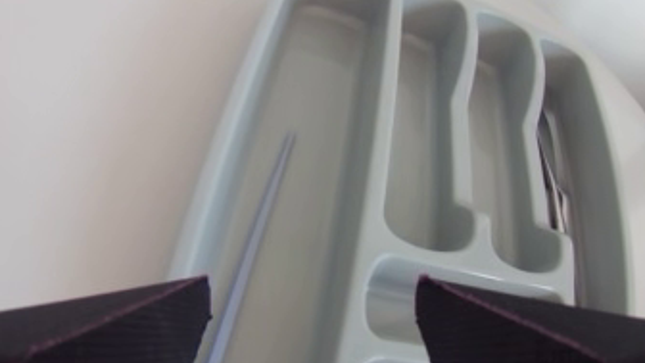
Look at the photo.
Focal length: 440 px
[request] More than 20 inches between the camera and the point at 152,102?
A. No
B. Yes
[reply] A. No
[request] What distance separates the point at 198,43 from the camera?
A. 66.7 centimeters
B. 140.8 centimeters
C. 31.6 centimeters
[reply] C. 31.6 centimeters
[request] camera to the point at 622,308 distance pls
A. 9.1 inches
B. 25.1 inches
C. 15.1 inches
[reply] A. 9.1 inches
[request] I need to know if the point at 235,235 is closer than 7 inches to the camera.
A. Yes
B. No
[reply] B. No
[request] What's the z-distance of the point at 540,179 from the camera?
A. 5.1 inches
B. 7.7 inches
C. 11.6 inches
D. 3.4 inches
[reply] C. 11.6 inches
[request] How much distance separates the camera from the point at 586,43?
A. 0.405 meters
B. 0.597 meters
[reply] B. 0.597 meters
